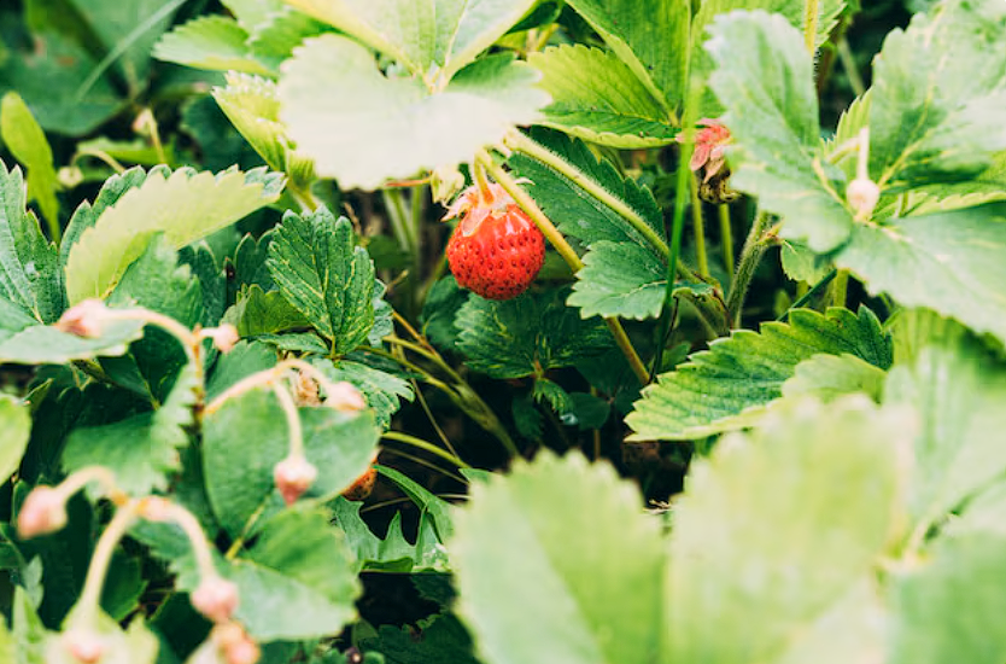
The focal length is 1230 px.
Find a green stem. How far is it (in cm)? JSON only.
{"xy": [562, 251], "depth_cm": 26.6}
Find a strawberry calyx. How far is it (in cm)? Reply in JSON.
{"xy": [479, 207], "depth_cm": 27.3}
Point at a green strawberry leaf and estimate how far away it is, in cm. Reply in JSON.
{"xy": [397, 112], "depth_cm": 21.9}
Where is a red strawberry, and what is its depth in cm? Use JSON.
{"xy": [493, 244], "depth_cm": 26.8}
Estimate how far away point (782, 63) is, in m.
0.22
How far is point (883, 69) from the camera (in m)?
0.22
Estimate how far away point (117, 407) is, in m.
0.23
